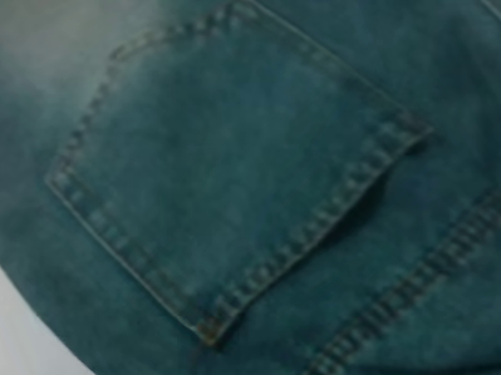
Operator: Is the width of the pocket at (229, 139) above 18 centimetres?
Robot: no
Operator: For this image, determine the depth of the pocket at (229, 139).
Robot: 314 millimetres
